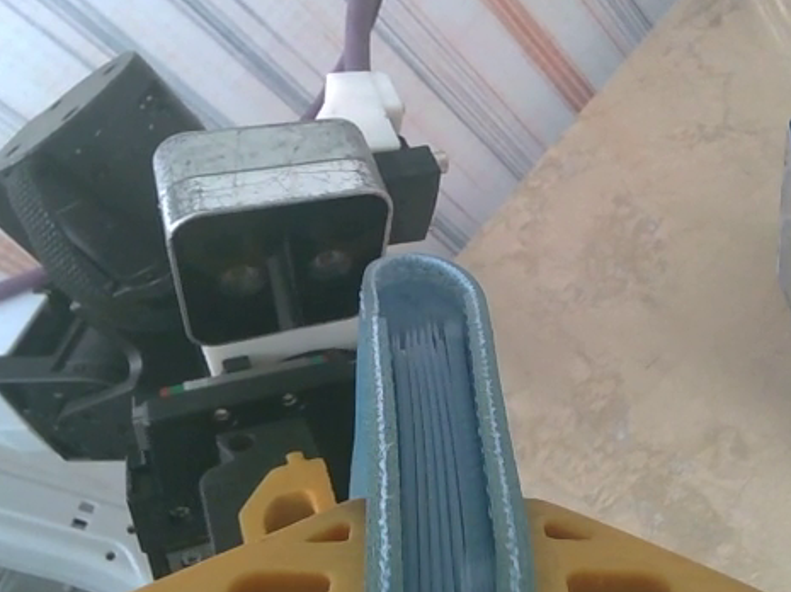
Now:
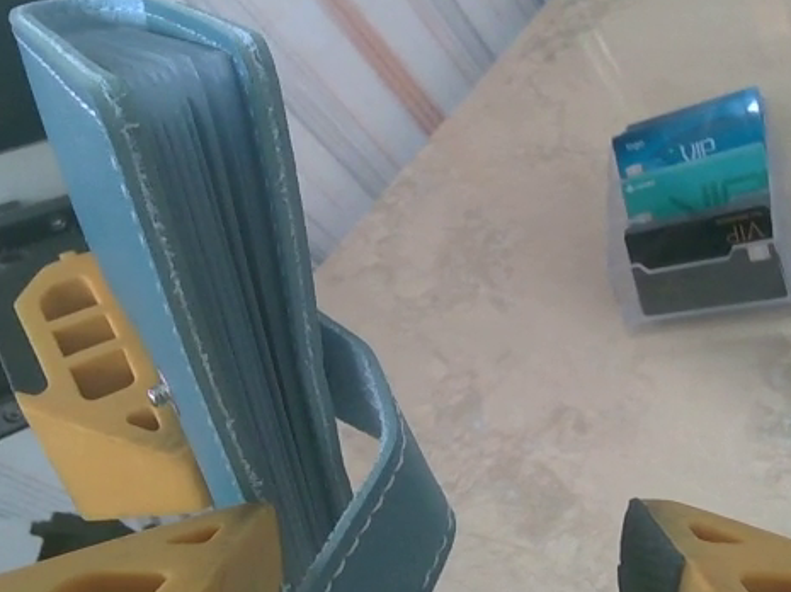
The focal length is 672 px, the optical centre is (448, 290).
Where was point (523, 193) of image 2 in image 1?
[680, 177]
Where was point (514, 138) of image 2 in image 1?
[671, 115]
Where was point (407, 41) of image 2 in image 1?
[555, 12]
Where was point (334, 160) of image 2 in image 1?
[477, 141]
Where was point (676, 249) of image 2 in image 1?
out of view
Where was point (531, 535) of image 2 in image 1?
hidden
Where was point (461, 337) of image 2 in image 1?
[607, 337]
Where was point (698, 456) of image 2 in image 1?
out of view
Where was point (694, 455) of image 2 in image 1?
out of view
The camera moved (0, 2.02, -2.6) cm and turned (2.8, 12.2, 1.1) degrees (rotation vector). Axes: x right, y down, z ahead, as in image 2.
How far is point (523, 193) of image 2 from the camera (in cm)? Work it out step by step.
In image 1: (680, 177)
Lens distortion: small
With the camera's turn undone = (680, 177) rotated by (-2.8, -12.2, -1.1) degrees = (526, 212)
Parallax in y = 212 - 193 = 19 px
Pixels from centre = 212 - 290 = -78 px
Depth = (focal length · move down - pixels from centre · move ahead) / parallax = (672 · 2.02 - (-78) · (-2.6)) / 19 = (1357.44 - 202.8) / 19 = 1154.64 / 19 = 60.8 cm
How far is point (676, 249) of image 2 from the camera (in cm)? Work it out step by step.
In image 1: out of view, so can't triangulate
Estimated depth ≈ 40.4 cm
